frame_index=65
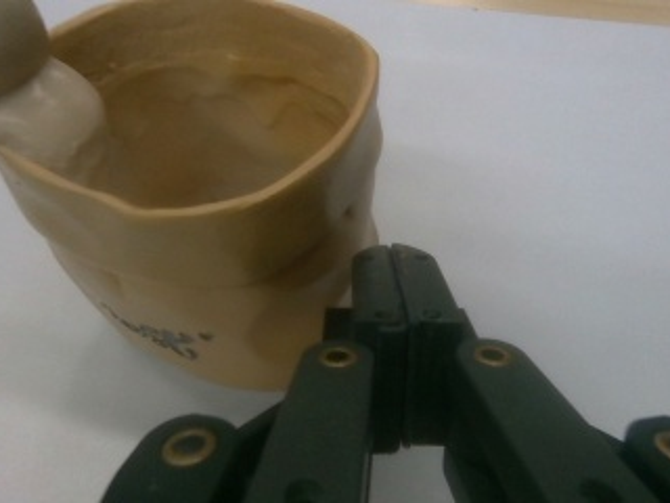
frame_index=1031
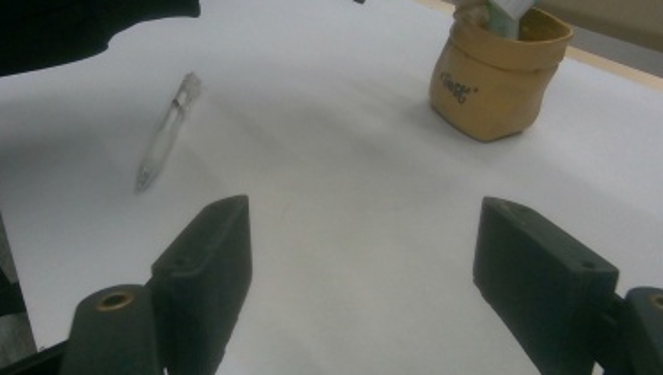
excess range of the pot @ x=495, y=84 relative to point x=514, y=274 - 17.7 centimeters
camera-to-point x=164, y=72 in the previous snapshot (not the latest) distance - 10.6 centimeters
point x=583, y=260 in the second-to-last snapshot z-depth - 15.1 centimeters
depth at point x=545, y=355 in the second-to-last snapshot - 13.2 centimeters
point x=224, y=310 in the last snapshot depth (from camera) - 7.8 centimeters
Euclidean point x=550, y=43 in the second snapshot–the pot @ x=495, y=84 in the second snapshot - 3.8 centimeters
